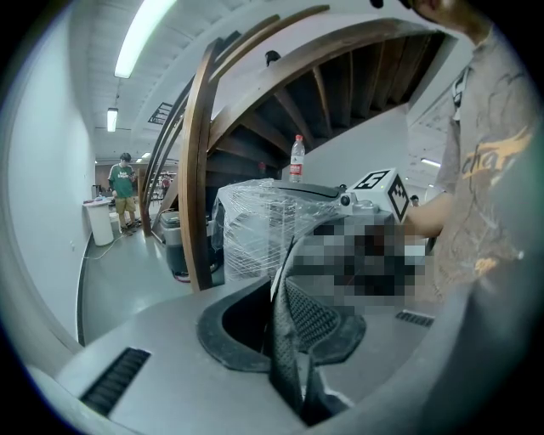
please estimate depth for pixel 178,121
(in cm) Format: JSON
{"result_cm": 86.3}
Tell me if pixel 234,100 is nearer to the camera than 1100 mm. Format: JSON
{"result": true}
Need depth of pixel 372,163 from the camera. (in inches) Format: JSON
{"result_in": 48.8}
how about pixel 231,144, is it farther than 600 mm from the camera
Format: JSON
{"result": true}
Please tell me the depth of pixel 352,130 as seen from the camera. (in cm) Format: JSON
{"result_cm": 129.0}
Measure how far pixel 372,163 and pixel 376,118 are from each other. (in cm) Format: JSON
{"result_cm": 59.7}
